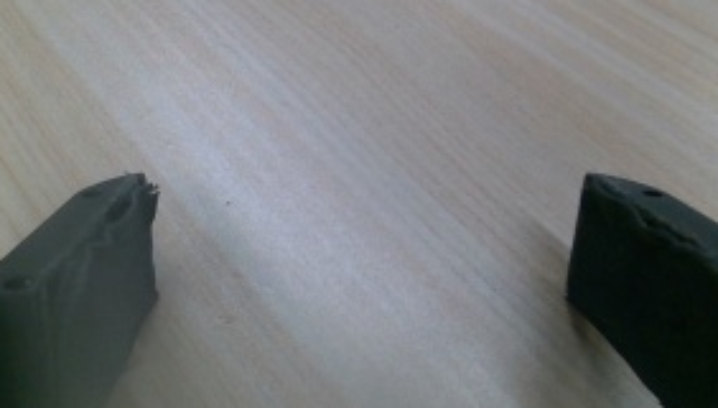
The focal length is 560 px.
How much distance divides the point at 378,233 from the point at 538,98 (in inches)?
1.99

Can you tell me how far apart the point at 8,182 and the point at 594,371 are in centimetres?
12.0

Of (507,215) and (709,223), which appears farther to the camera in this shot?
(507,215)

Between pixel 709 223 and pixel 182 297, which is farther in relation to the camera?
pixel 182 297

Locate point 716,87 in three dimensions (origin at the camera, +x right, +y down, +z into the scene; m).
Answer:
(0.082, -0.027, 0.133)

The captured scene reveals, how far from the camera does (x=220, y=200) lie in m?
0.112

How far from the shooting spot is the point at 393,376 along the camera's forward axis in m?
0.100

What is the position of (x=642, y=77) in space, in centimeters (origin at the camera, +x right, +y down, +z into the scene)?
(6.6, -3.0, 13.3)

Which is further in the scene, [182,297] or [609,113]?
[609,113]

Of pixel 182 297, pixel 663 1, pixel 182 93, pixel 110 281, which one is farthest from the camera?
pixel 663 1

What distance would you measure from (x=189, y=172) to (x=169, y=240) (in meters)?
0.016

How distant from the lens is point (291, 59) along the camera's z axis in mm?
129

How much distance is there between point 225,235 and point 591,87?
89 millimetres

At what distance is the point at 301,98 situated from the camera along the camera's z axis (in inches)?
4.90

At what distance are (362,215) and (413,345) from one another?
0.088 ft

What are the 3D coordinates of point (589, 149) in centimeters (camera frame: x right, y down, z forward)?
(4.9, -1.2, 12.3)

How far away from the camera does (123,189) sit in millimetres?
79

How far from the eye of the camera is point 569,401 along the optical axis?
10.0 centimetres

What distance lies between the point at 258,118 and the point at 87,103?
39mm

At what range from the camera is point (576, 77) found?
0.132 metres

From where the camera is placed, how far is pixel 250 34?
13.2cm

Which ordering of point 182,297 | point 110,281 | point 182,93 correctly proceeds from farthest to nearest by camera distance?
point 182,93, point 182,297, point 110,281

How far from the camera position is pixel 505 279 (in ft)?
0.358
